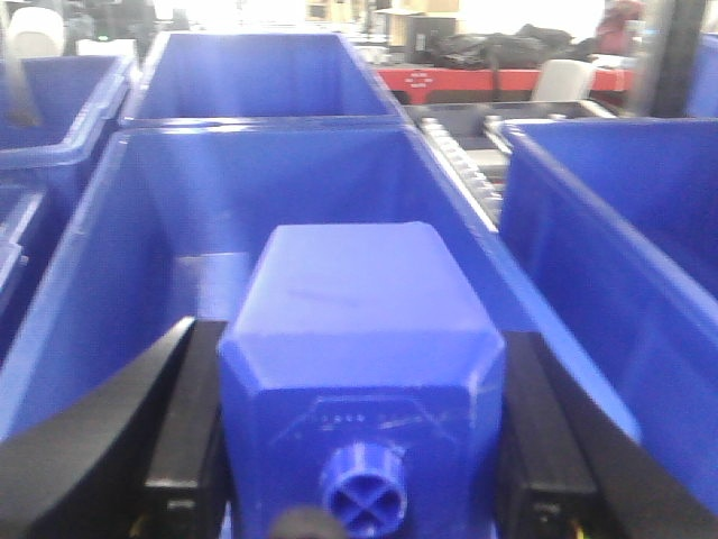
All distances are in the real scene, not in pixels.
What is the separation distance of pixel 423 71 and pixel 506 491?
1928 mm

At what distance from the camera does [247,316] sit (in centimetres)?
8.9

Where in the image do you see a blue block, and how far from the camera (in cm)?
(365,338), 8.3 cm

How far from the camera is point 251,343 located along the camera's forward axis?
0.08 meters

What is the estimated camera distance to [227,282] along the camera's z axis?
657 mm

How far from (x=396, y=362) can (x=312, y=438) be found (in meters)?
0.02

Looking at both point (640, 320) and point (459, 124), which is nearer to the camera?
point (640, 320)

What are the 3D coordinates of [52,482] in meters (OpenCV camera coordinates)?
(-0.033, 0.027, 0.064)

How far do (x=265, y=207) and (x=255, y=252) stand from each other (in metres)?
0.06

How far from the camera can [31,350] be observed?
1.143 feet

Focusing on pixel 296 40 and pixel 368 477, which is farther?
pixel 296 40

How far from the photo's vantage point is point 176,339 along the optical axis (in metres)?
0.10

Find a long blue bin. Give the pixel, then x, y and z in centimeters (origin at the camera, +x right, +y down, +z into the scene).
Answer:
(147, 225), at (-22.5, -2.2, 63.3)

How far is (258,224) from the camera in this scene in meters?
0.69

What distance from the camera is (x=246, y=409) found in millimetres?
79

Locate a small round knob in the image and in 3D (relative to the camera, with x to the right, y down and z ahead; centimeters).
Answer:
(361,499), at (0.2, 3.7, 8.1)

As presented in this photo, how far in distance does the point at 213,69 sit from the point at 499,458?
37.92 inches

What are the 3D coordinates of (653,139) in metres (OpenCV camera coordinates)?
(0.408, -0.139, 0.744)

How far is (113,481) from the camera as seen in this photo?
7.3 cm

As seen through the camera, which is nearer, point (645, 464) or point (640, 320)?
point (645, 464)
